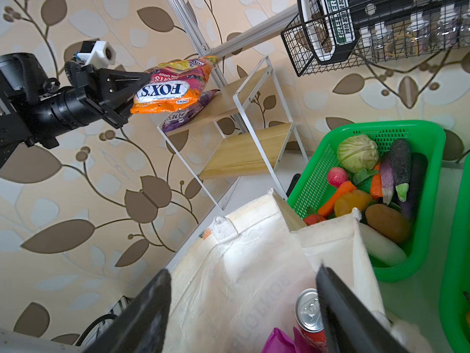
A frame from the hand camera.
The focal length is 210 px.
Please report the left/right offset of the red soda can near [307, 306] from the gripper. right by 9.8 centimeters
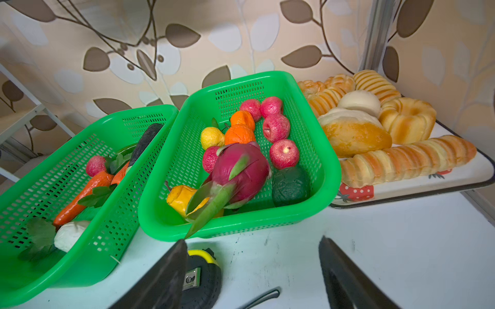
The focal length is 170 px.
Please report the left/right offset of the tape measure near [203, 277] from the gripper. left by 6.0 centimeters
